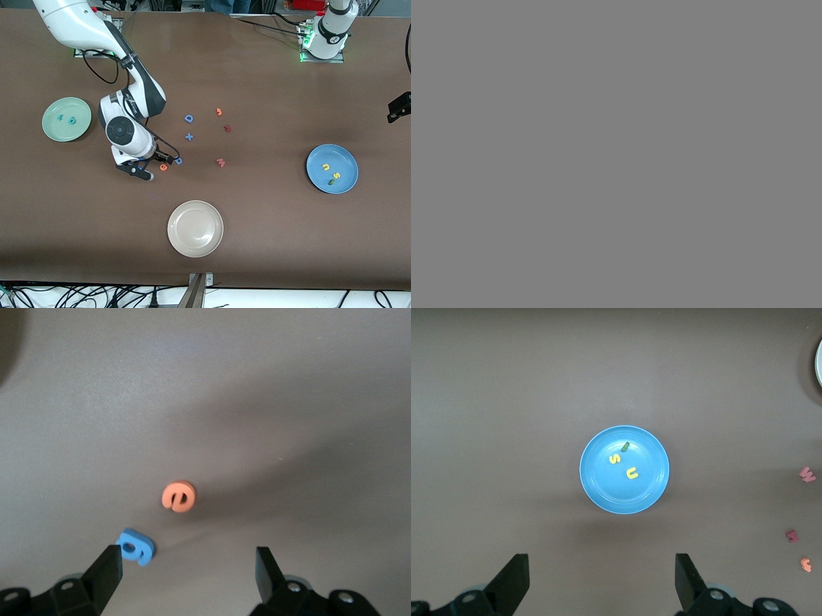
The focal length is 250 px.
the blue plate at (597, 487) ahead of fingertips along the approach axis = 16 in
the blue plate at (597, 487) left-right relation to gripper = left
